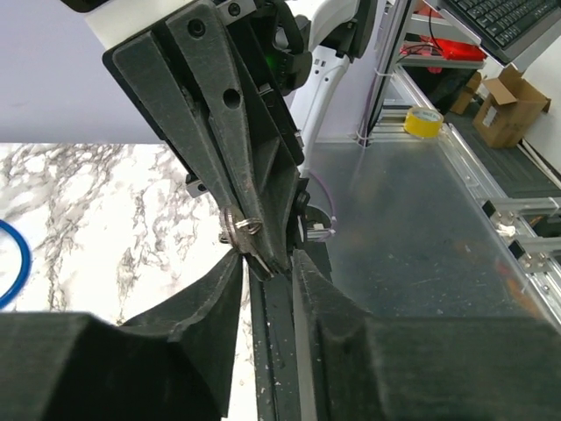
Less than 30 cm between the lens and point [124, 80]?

Yes

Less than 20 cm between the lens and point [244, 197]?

Yes

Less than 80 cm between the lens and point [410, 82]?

No

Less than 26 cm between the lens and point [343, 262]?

No

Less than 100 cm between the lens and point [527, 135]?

No

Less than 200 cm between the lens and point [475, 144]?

No

